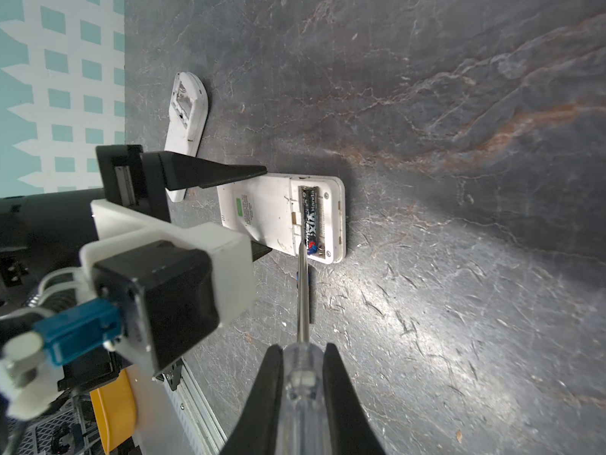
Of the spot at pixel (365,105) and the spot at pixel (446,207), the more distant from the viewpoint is the spot at pixel (365,105).
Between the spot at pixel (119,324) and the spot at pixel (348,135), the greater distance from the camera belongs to the spot at pixel (348,135).
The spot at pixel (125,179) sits 5 inches from the camera.
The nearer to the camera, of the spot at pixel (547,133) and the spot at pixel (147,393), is the spot at pixel (547,133).
